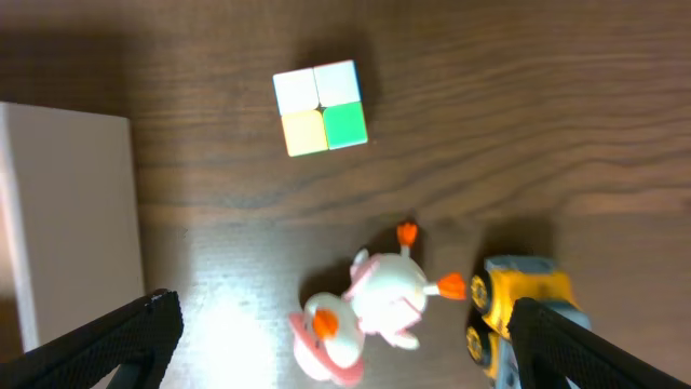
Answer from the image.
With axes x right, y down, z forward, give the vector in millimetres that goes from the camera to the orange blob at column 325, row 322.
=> (-11, 86, 233)
